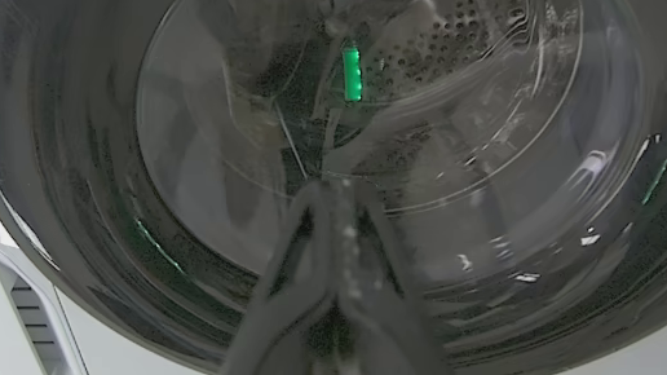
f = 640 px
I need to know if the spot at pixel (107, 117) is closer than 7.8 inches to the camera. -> no
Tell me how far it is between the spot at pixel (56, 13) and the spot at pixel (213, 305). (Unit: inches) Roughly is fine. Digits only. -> 9
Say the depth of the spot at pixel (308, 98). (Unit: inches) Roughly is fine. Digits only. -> 16
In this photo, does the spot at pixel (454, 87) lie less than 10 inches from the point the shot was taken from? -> no
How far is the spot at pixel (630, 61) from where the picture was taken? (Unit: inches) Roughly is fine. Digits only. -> 14
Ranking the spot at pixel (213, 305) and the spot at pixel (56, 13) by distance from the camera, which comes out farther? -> spot at pixel (213, 305)
